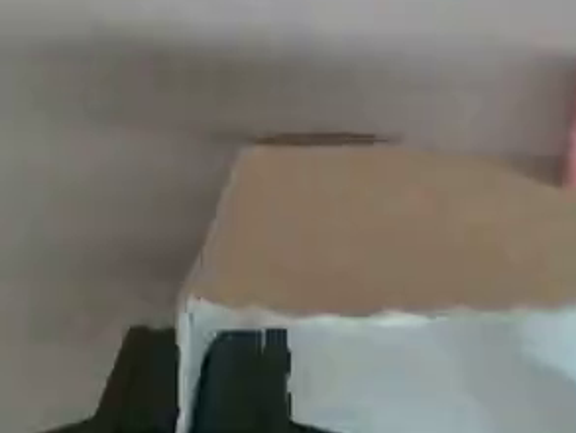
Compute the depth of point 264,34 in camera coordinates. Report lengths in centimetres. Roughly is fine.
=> approx. 29 centimetres
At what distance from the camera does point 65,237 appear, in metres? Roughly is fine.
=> approx. 0.31 metres
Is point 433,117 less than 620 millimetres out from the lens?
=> yes
